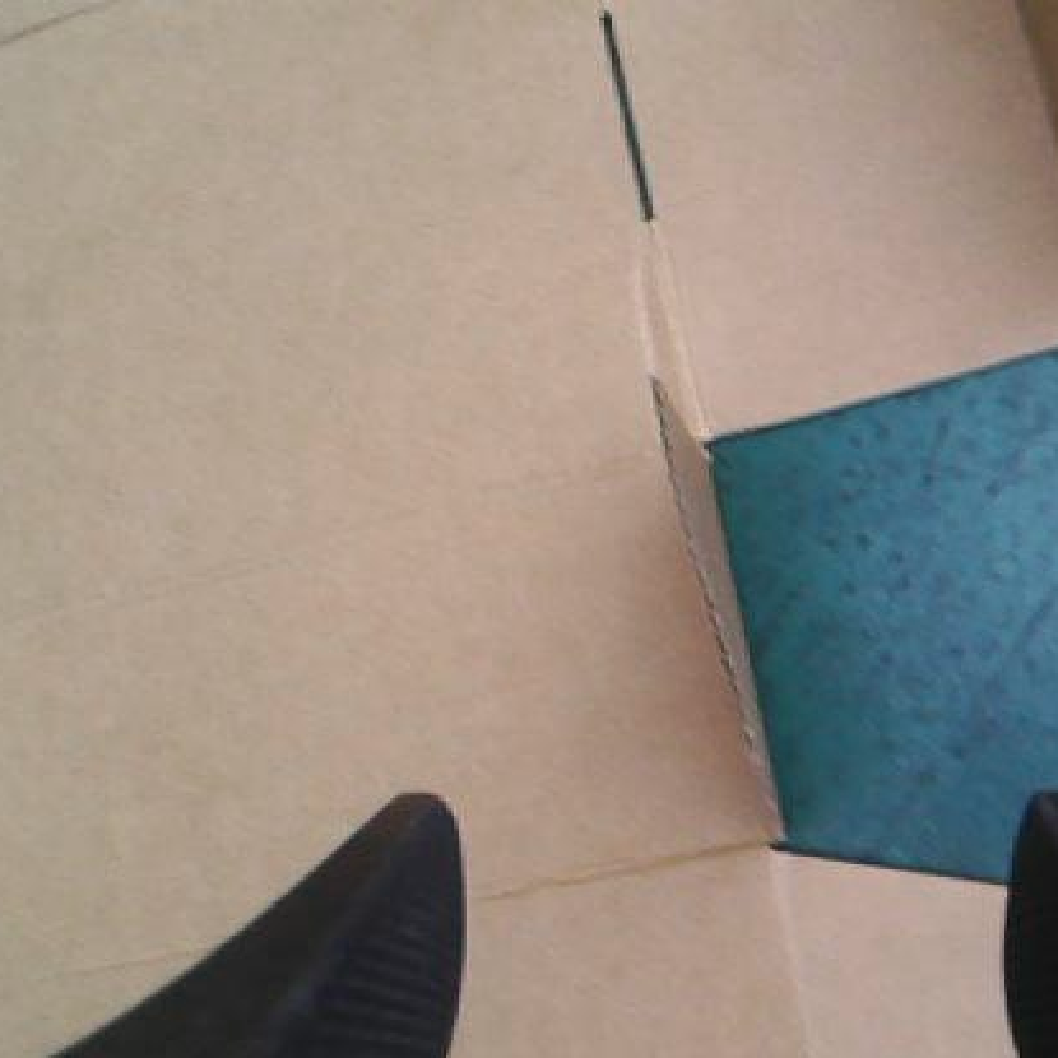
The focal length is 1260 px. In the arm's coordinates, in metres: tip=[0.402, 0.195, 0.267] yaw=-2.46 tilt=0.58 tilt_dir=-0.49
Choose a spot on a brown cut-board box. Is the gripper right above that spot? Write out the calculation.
Brown cut-board box: pixel (317, 383)
Going straight down, the gripper lands at: (905, 816)
Gap right in the picture ≈ -0.163 m
Gap up in the picture ≈ 0.114 m
Picture right, in the arm's axes = (cos(yaw), sin(yaw)) = (cos(-2.46), sin(-2.46)) = (-0.777, -0.630)
Picture up, in the arm's axes = (-sin(yaw), cos(yaw)) = (0.630, -0.777)
Move = gap right × picture right + gap up × picture up = -0.163 × (-0.777, -0.630) + 0.114 × (0.630, -0.777) = (0.198, 0.014) m
Target = tip + move = (0.402, 0.195) + (0.198, 0.014) = (0.600, 0.209) m
Distance to move = √(0.198² + 0.014²) = 0.198 m
Lined up (within 0.02 m)? 0.198 ≥ 0.02, so no
